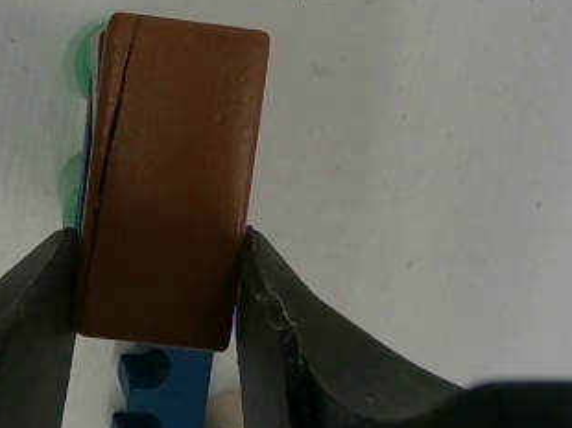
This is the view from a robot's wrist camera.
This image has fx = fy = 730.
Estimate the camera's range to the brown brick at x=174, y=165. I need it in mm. Depth: 130 millimetres.
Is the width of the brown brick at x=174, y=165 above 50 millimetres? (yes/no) no
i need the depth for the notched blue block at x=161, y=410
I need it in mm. I'd say 263 millimetres.
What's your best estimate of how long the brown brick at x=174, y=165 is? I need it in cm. 5.8 centimetres.
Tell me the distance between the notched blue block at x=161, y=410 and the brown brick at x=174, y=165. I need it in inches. About 6.3 inches, straight-line.
